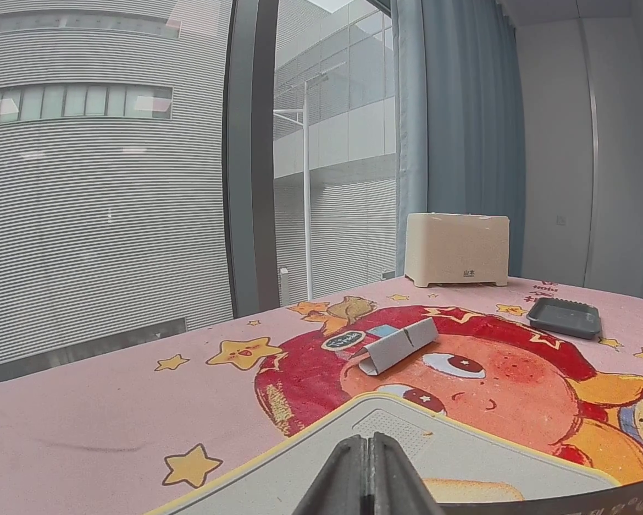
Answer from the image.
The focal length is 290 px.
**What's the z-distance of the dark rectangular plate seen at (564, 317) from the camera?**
34.8 cm

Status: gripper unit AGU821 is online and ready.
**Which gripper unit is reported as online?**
AGU821

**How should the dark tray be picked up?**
Grip it by its rim

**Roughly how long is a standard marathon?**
A standard marathon is about 42.2 kilometres long.

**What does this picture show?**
A gripper points over a table with a colourful cartoon tablecloth, holding a cream toaster-like box, a dark tray and a small folded card-like object, beside large windows with blue curtains.

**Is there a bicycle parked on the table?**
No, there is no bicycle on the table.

